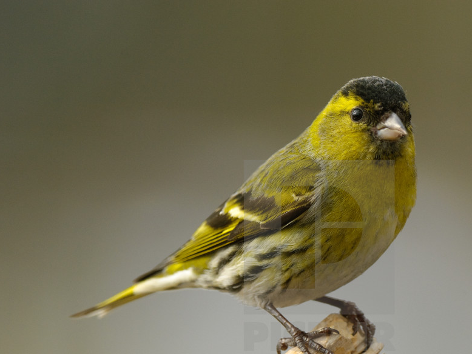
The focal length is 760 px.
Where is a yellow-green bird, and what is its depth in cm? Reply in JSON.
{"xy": [306, 215], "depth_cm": 20.9}
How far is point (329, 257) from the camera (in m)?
0.204
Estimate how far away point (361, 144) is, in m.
0.212
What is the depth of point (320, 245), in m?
0.204
